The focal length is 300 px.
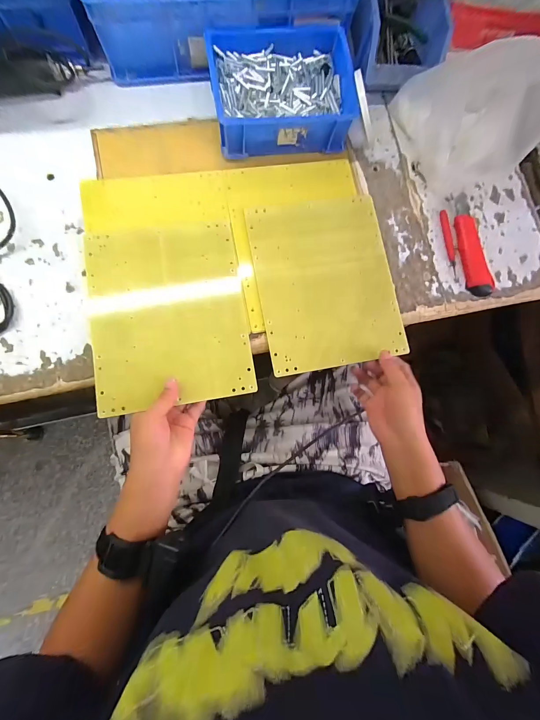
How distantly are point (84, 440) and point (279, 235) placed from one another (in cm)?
103.0

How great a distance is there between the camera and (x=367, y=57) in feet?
1.432

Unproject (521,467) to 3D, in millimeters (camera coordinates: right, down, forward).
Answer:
(690, 294, 820)

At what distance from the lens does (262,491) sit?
1.440 feet

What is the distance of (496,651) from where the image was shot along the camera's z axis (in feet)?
0.657

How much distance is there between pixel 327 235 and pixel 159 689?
483 mm

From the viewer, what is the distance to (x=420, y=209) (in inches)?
18.25

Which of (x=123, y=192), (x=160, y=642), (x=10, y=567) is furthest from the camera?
(x=10, y=567)

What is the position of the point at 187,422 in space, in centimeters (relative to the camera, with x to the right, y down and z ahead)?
(-10.4, 8.0, 38.0)

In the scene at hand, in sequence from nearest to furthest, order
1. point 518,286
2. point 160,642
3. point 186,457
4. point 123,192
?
point 160,642 → point 186,457 → point 123,192 → point 518,286

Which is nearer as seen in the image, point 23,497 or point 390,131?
point 390,131

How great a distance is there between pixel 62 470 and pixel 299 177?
45.03 inches

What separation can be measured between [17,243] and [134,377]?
0.238 meters

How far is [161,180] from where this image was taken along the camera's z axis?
0.429 metres

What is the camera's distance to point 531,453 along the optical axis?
80.5 cm

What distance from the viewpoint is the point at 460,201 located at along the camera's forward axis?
1.518 ft

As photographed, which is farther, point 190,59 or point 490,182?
point 490,182

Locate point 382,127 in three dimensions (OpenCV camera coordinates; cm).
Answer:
(17.7, -36.7, 47.3)

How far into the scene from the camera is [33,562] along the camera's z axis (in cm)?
99.1

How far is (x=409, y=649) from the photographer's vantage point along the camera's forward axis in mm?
193

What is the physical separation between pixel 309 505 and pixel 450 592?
0.174 metres

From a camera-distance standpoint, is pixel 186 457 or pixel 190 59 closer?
pixel 186 457

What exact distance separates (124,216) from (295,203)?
0.238 metres
